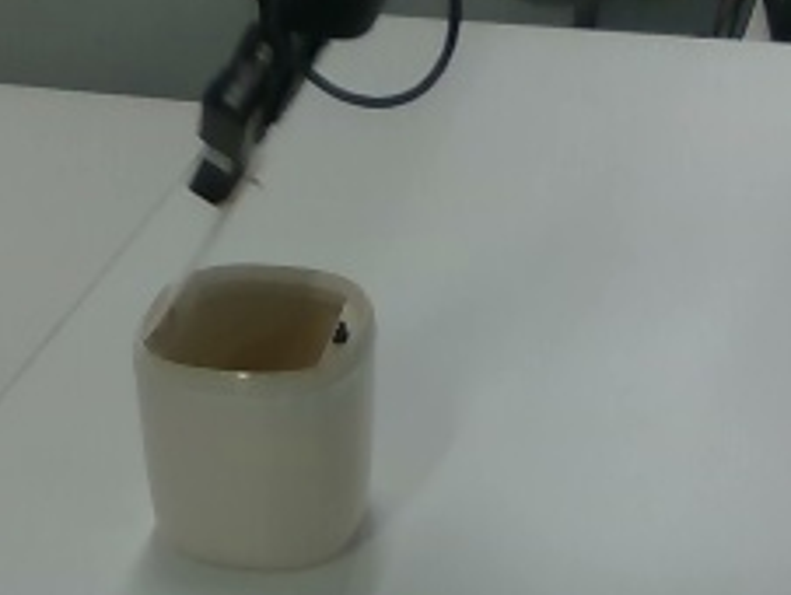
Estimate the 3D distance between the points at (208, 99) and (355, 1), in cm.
8.6
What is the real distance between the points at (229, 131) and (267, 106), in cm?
3.5
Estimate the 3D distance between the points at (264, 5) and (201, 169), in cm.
11.6
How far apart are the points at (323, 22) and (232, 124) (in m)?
0.067
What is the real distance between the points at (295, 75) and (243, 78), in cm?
3.5
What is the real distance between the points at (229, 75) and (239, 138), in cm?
4.1
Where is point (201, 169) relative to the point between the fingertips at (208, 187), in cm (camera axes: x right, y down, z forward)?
-0.4, -0.5, -2.1
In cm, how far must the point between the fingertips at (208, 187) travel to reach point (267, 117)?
7.0
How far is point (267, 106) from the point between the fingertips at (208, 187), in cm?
7.2
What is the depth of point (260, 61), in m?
1.061
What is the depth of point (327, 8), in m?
1.038
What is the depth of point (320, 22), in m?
1.043
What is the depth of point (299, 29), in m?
1.046
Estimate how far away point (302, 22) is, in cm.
104.4
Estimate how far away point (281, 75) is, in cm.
107.8
